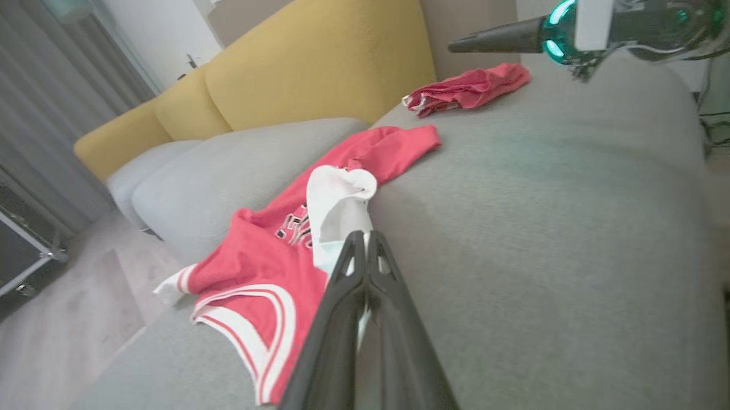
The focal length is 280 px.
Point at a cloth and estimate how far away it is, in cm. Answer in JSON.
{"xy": [467, 90], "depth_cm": 42.0}
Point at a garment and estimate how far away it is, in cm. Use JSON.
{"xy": [257, 282], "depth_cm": 28.7}
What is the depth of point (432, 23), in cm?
84.0
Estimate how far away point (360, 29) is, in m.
0.700
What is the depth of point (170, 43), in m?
1.902
